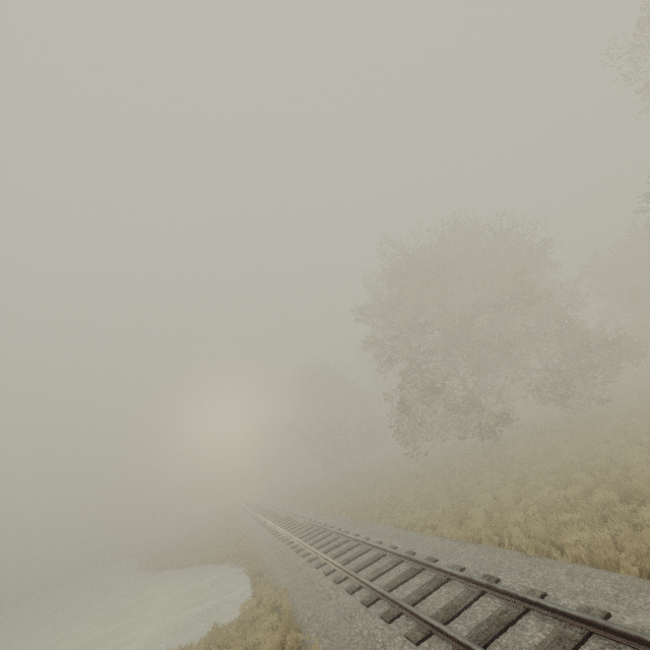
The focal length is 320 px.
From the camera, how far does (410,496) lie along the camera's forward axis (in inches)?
757

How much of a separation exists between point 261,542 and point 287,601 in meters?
12.7

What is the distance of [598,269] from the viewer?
30.8 meters

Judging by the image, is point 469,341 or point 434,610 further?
point 469,341

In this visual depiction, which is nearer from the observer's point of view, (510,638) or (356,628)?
(510,638)

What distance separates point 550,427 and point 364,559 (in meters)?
17.0

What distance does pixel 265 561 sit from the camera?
690 inches

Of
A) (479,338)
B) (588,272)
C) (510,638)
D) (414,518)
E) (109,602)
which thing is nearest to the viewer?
(510,638)

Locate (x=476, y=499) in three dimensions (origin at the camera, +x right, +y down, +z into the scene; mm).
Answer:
(6803, 7805, 14562)

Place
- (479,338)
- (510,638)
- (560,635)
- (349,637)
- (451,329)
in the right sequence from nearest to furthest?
(560,635), (510,638), (349,637), (479,338), (451,329)

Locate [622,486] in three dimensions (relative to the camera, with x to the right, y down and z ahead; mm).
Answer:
(8834, 4817, 9664)

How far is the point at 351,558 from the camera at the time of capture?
12297mm

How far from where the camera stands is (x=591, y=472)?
12.5 meters

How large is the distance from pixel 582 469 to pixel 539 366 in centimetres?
2863

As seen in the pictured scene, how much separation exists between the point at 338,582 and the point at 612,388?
29.3 metres

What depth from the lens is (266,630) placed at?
33.9ft

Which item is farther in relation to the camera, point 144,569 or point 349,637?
point 144,569

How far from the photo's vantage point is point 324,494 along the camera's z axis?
34.3 metres
